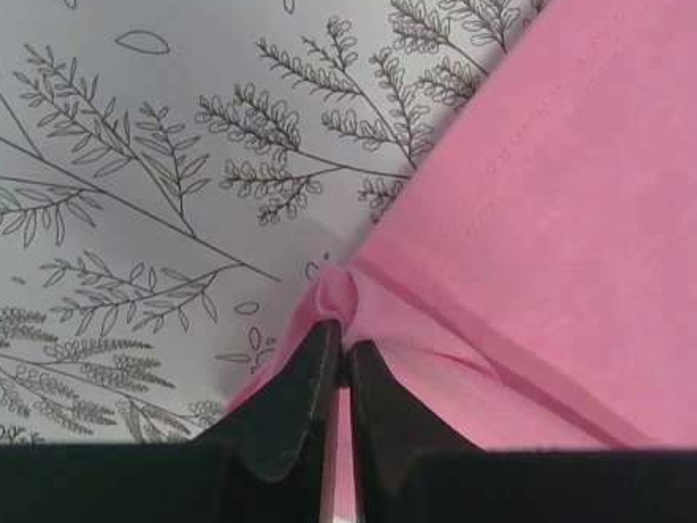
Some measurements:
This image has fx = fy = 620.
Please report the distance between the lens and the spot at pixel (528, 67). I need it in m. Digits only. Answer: 0.146
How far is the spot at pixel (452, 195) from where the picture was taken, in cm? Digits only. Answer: 15.7
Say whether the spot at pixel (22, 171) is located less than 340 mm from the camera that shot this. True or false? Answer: True
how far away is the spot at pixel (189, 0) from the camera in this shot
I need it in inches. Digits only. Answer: 5.3
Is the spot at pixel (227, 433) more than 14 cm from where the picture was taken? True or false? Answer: False
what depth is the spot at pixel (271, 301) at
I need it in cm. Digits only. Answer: 16.6
